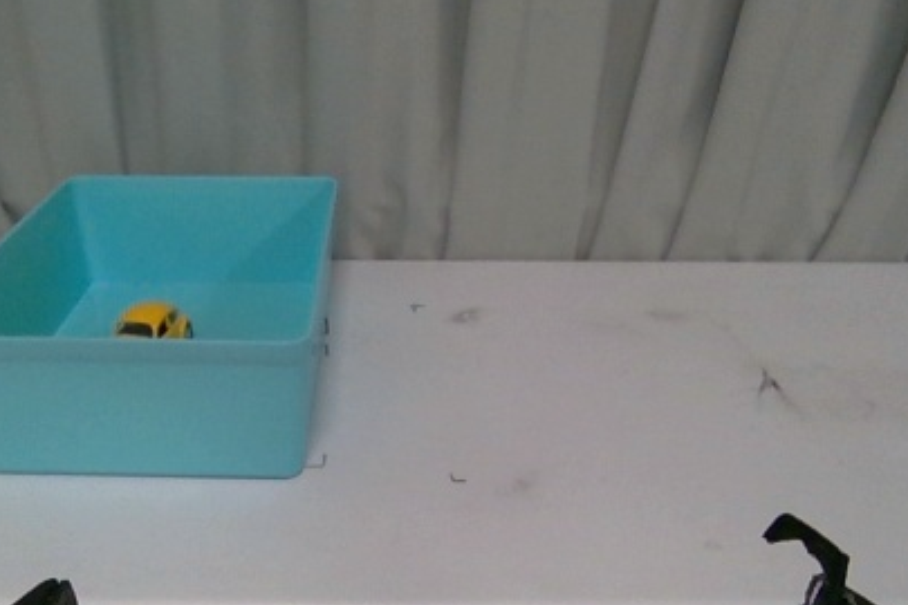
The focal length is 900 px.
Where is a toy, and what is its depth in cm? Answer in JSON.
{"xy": [153, 317], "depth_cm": 65.9}
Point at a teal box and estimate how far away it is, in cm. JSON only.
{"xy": [48, 312], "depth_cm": 70.6}
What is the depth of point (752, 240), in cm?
76.1
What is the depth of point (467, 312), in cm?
77.6
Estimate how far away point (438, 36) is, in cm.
69.0
